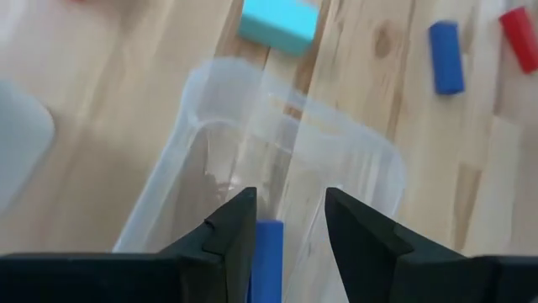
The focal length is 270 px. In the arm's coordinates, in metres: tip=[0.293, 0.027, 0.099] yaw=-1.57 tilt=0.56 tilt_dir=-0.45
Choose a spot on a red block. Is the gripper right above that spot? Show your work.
Red block: at (516, 22)
Where the gripper would land: (246, 199)
Offset right in the picture ~ 0.322 m
Offset up in the picture ~ 0.207 m
Picture right, in the arm's axes = (cos(yaw), sin(yaw)) = (cos(-1.57), sin(-1.57)) = (0.001, -1.000)
Picture up, in the arm's axes = (-sin(yaw), cos(yaw)) = (1.000, 0.001)
Move = offset right * picture right + offset up * picture up = 0.322 * (0.001, -1.000) + 0.207 * (1.000, 0.001) = (0.207, -0.322) m
New position = tip + move = (0.293, 0.027) + (0.207, -0.322) = (0.500, -0.295) m
Length of the move = sqrt(0.207**2 + (-0.322)**2) = 0.383 m
Lined up (within 0.02 m)? 0.383 >= 0.02, so no
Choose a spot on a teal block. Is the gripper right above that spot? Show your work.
Teal block: at (279, 21)
Where the gripper would land: (246, 199)
Offset right in the picture ~ 0.019 m
Offset up in the picture ~ 0.140 m
Picture right, in the arm's axes = (cos(yaw), sin(yaw)) = (cos(-1.57), sin(-1.57)) = (0.001, -1.000)
Picture up, in the arm's axes = (-sin(yaw), cos(yaw)) = (1.000, 0.001)
Move = offset right * picture right + offset up * picture up = 0.019 * (0.001, -1.000) + 0.140 * (1.000, 0.001) = (0.140, -0.019) m
New position = tip + move = (0.293, 0.027) + (0.140, -0.019) = (0.433, 0.008) m
Length of the move = sqrt(0.140**2 + (-0.019)**2) = 0.141 m
Lined up (within 0.02 m)? 0.141 >= 0.02, so no
